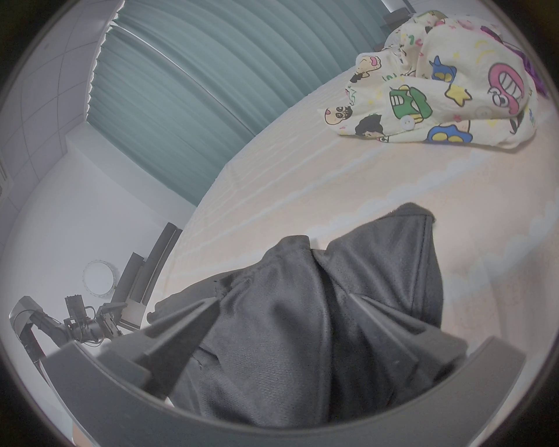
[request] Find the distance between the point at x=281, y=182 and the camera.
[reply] 25.8 cm.
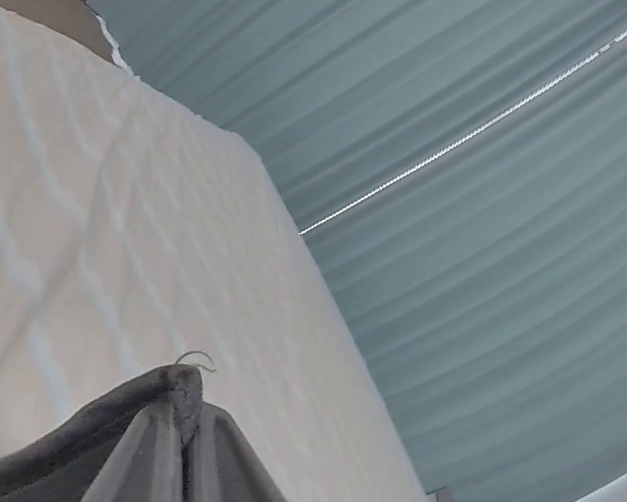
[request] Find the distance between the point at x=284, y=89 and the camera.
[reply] 162.9 cm.
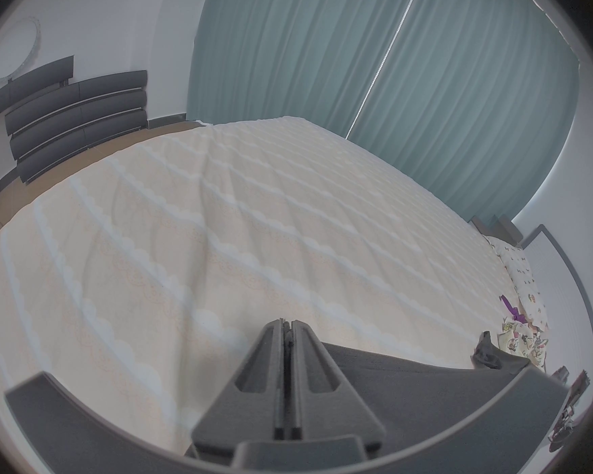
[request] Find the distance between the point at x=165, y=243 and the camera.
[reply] 16.8 cm.
